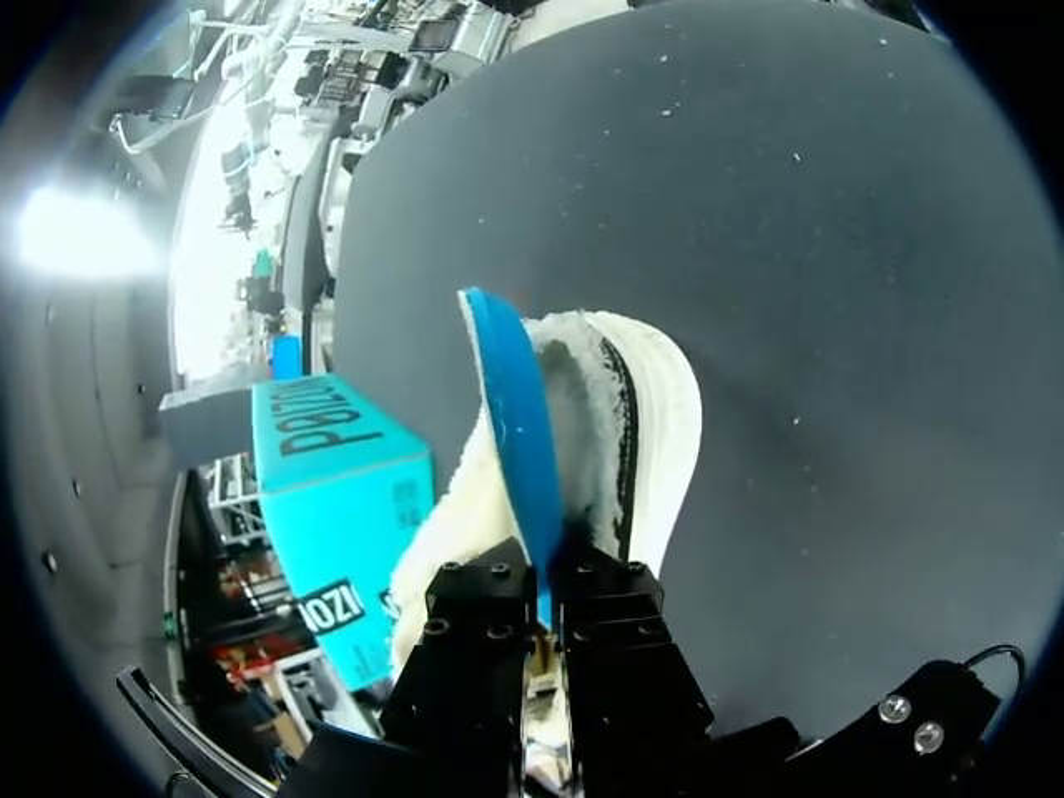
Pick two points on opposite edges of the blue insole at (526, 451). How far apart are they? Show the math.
Physical size ≈ 1.7 cm
Opposite edges: (499, 458), (554, 444)
Size in pixels = √((554 − 499)² + (458 − 444)²) = 57 px
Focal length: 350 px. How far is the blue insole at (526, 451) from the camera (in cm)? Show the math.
Distance from the camera = focal length × physical size / size in pixels = 350 × 1.7 / 57 = 10.4 cm
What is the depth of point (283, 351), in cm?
102.7
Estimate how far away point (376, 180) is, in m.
0.356
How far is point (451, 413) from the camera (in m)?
0.266
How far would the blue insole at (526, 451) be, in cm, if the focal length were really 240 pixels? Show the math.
Distance from the camera = focal length × physical size / size in pixels = 240 × 1.7 / 57 = 7.2 cm
